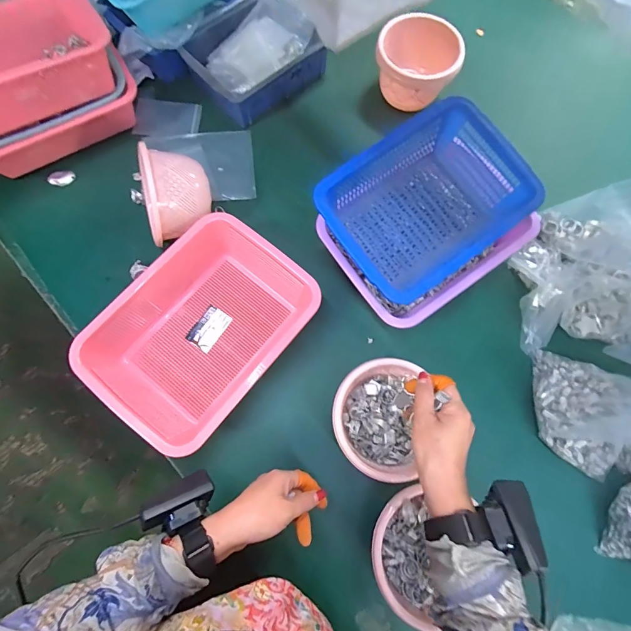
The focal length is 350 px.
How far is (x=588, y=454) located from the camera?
0.503 m

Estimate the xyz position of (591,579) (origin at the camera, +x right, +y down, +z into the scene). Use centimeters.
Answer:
(39.8, 38.2, 51.1)

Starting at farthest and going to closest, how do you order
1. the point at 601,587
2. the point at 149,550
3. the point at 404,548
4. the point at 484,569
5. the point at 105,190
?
1. the point at 105,190
2. the point at 601,587
3. the point at 404,548
4. the point at 149,550
5. the point at 484,569

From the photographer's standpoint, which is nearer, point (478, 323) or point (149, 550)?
point (149, 550)

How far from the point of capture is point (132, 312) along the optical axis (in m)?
0.507

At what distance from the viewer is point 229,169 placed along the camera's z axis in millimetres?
653

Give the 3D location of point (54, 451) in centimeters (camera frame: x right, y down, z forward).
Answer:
(-86.2, 44.9, 116.7)

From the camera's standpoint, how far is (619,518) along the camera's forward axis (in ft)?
1.612

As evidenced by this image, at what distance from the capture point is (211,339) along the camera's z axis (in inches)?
22.07

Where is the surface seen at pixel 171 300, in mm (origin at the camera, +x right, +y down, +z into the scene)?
(-227, -23, 557)

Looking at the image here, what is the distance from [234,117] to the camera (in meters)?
0.670

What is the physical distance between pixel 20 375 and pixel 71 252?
0.844 m

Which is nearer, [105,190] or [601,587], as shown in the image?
[601,587]

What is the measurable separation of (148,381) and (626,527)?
70.1cm

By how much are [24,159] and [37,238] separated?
0.145 meters

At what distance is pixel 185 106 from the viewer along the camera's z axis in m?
0.684

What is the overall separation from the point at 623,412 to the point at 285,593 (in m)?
0.506

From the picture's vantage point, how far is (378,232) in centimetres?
53.1

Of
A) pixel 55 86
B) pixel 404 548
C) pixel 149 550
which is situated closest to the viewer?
pixel 149 550

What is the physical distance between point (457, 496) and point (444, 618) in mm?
96

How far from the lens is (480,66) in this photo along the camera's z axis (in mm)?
813

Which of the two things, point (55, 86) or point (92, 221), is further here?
point (92, 221)

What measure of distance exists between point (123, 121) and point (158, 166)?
23.3 cm
